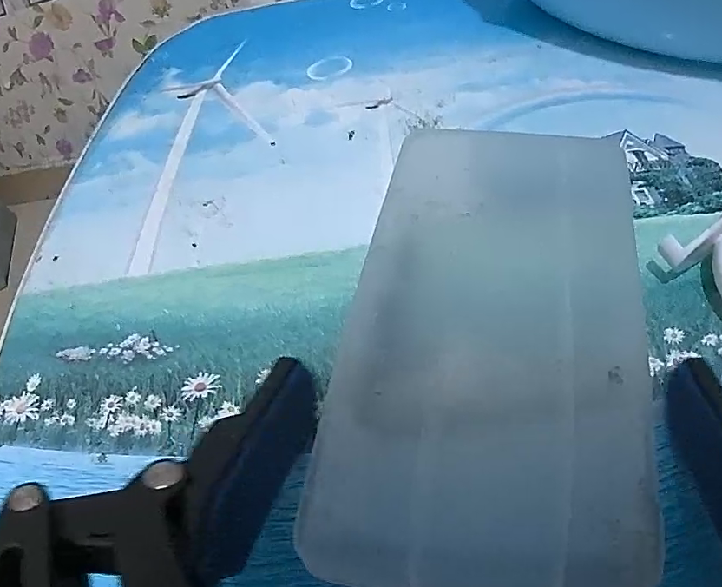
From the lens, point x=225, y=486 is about 8 cm away.
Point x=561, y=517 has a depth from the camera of 8 cm.
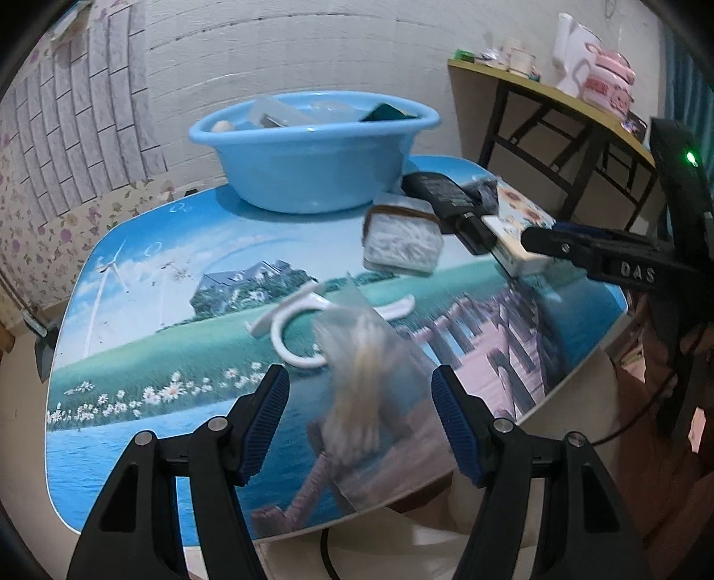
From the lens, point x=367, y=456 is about 12 cm away.
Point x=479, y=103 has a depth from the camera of 73 cm.
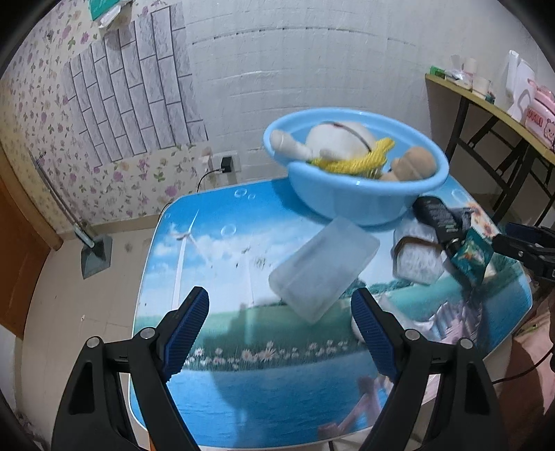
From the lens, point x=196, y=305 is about 9 cm away.
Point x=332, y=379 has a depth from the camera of 15 cm.
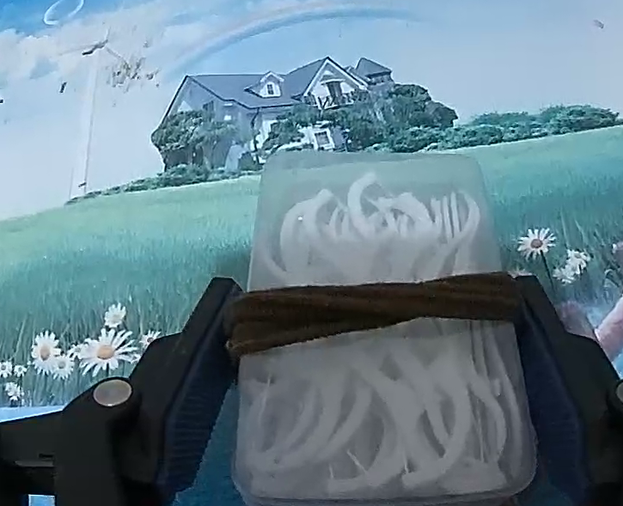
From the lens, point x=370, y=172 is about 12 cm away.
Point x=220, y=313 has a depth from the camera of 10 cm.
